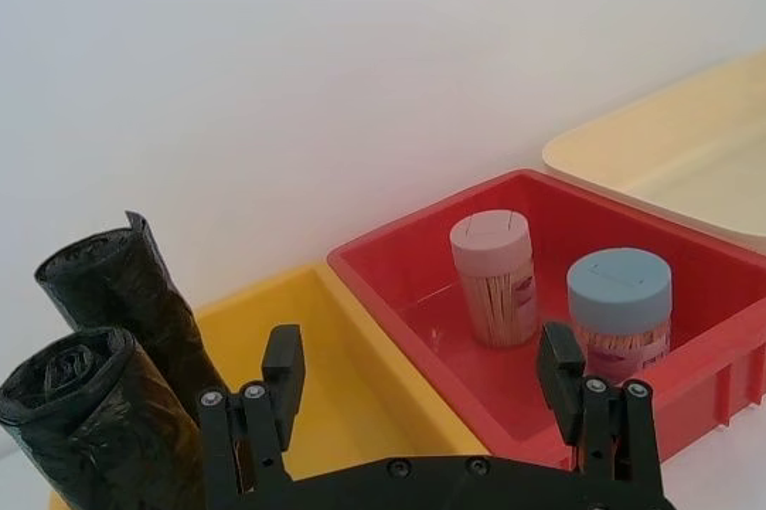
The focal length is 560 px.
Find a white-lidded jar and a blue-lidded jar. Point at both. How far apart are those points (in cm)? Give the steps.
White-lidded jar: at (496, 276), depth ≈ 34.7 cm
Blue-lidded jar: at (618, 309), depth ≈ 26.4 cm
Difference across the image ≈ 5.0 cm
Depth difference = 34.7 - 26.4 = 8.3 cm
Straight-line distance = √(difference across the image² + depth difference²) = √(5.0² + 8.3²) = 9.7 cm
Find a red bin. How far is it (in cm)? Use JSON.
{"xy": [702, 373], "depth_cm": 24.0}
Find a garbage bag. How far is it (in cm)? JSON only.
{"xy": [106, 444], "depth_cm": 16.3}
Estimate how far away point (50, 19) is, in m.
0.340
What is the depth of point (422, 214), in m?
0.427
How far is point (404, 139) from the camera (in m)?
0.467
